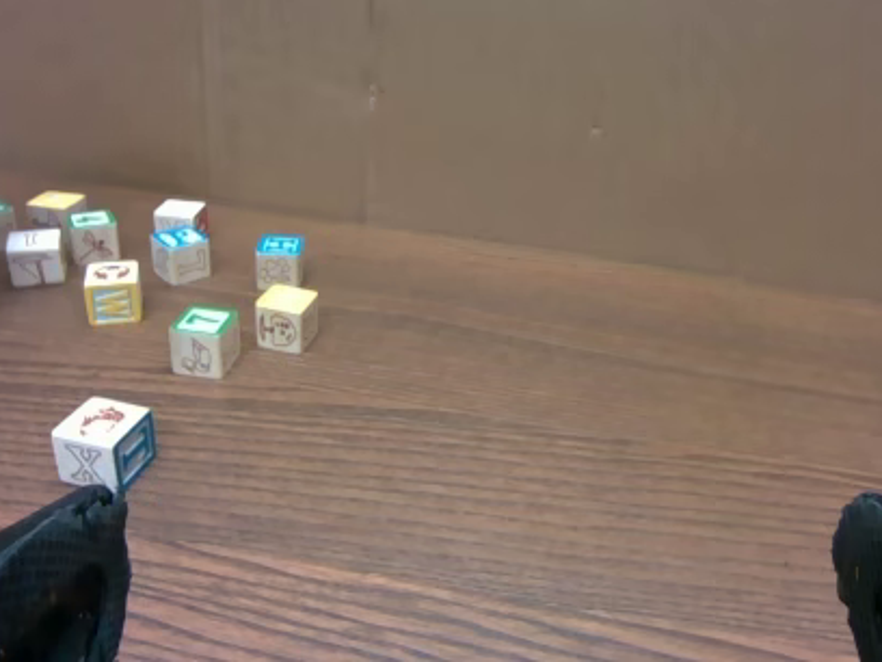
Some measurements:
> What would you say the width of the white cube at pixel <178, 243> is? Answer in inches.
My estimate is 1.4 in.
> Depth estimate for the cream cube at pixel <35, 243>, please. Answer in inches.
About 18.6 in.
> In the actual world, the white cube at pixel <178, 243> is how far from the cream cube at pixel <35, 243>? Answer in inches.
About 3.5 in, straight-line.
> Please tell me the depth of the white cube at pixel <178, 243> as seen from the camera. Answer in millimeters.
Around 497 mm.
